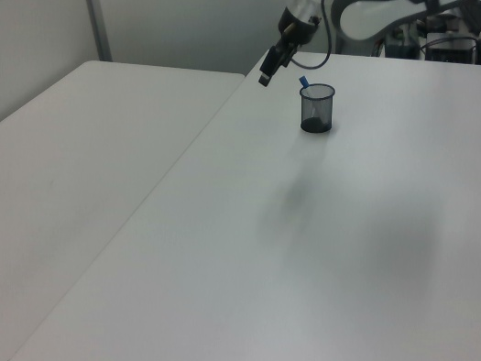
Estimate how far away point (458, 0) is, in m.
0.866
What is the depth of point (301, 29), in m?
1.067
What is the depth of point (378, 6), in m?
0.895
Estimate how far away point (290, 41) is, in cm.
109.2
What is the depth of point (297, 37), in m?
1.082
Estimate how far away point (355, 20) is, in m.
0.913
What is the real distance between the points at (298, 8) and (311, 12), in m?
0.025
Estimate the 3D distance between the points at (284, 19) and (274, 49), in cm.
5.9
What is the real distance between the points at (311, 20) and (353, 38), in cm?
13.2
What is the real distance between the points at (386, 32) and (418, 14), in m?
0.058
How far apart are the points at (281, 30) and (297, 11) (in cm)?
6.3
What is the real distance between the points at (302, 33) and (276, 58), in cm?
6.8
